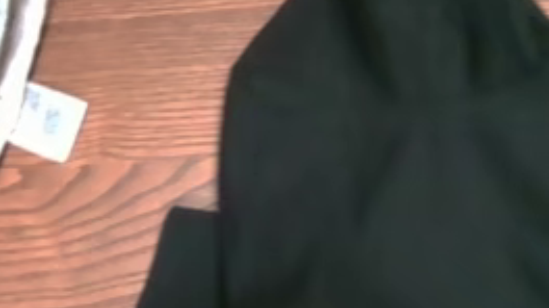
Looking at the white tag, how wide is it?
a. 3.5 centimetres
b. 1.7 centimetres
=> a.
What's the camera depth reading for the white tag?
a. 64.5 centimetres
b. 39.1 centimetres
=> b.
